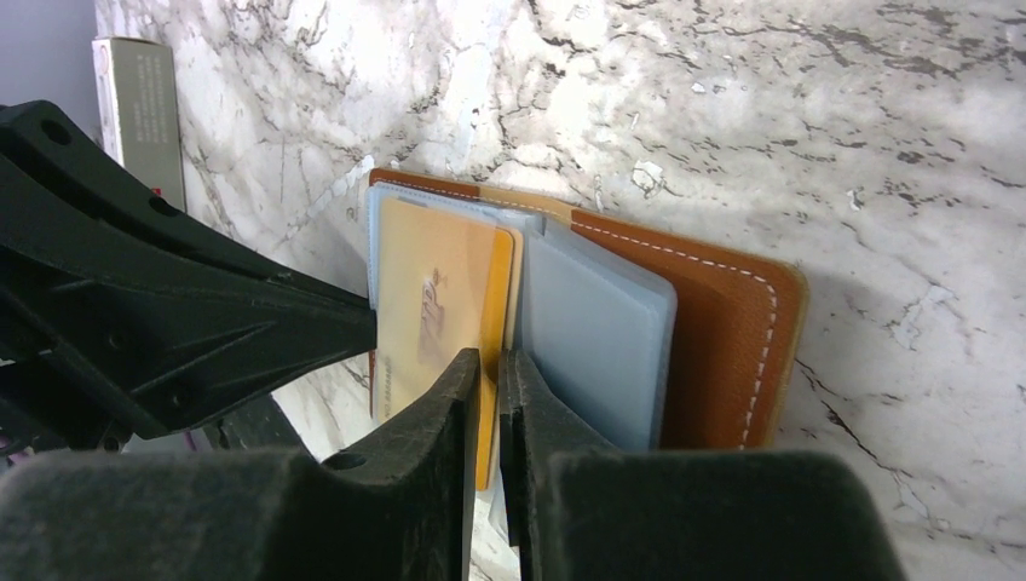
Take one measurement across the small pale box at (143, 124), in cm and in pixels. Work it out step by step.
Physical size ≈ 4.9 cm
Edge pixels: (102, 128), (178, 121)
Size in pixels = √((178 - 102)² + (128 - 121)²) = 76 px
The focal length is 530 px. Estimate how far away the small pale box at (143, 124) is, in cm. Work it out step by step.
Depth = focal length × physical size / size in pixels = 530 × 4.9 / 76 = 34.2 cm
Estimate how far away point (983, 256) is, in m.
0.083
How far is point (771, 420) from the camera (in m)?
0.102
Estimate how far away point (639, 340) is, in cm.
10.9
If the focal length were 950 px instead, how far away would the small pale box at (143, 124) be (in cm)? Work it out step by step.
Depth = focal length × physical size / size in pixels = 950 × 4.9 / 76 = 61.2 cm
